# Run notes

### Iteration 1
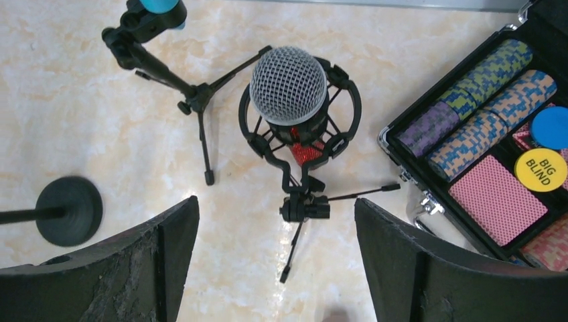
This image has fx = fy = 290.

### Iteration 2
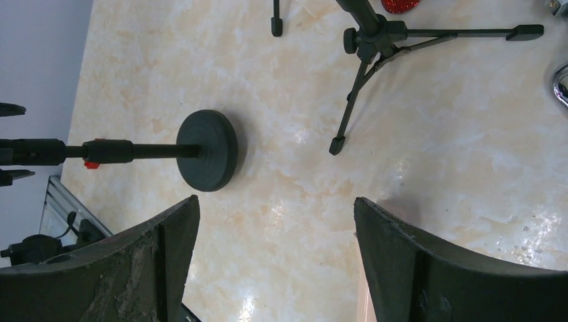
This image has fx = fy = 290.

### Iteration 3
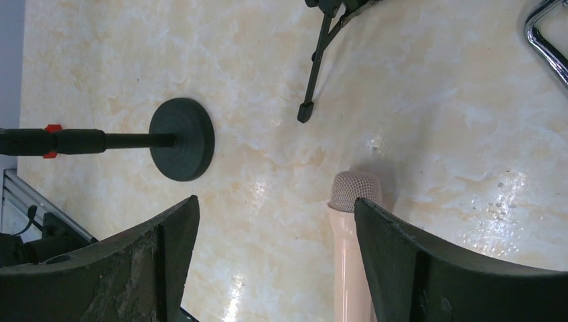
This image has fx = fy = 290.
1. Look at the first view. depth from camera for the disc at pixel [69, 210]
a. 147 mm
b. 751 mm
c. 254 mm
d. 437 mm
d
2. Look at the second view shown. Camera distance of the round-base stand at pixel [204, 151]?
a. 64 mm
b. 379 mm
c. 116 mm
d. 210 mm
b
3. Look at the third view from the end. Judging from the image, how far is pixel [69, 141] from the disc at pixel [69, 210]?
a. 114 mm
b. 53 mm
a
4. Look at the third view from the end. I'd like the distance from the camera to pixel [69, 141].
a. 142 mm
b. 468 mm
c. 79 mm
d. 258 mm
b
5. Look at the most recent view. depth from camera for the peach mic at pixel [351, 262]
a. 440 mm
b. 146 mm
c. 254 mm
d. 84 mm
c
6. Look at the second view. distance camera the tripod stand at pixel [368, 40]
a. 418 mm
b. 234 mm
b
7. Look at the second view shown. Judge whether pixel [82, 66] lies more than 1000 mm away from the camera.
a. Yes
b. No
b
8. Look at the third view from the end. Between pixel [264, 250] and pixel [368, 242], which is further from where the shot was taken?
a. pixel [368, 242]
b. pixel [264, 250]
b
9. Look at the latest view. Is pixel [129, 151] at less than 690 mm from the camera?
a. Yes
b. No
a
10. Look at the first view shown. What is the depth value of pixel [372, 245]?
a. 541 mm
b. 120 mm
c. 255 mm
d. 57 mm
b
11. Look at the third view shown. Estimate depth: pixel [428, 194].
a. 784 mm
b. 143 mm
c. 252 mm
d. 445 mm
c
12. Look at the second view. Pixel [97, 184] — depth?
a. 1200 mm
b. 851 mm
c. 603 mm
c
